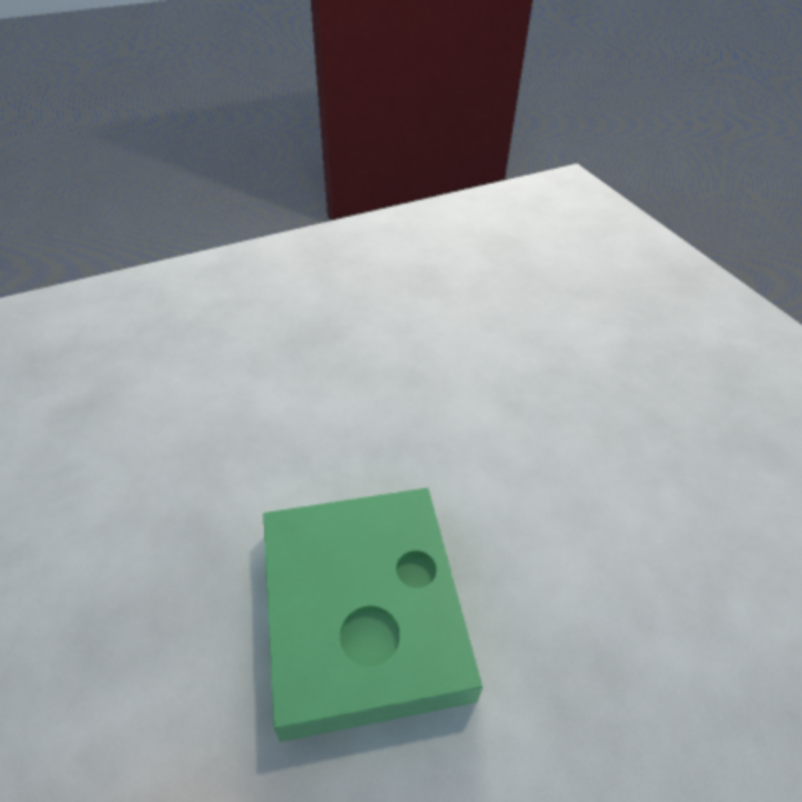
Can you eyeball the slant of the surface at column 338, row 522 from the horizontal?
0 degrees.
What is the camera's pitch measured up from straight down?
42 degrees.
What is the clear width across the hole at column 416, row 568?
1.9cm.
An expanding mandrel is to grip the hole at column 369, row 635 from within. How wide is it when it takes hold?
2.6cm.
